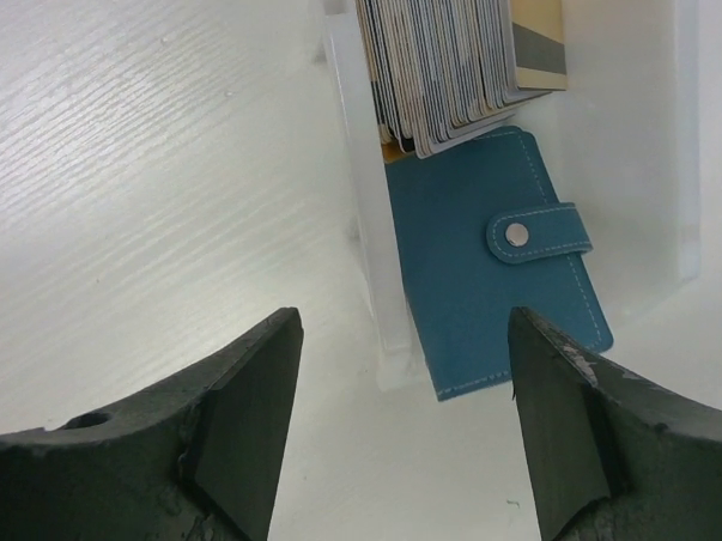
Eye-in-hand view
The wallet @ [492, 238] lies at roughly 20.3 centimetres from the camera.
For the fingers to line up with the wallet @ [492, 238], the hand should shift 3.4 centimetres to the right.
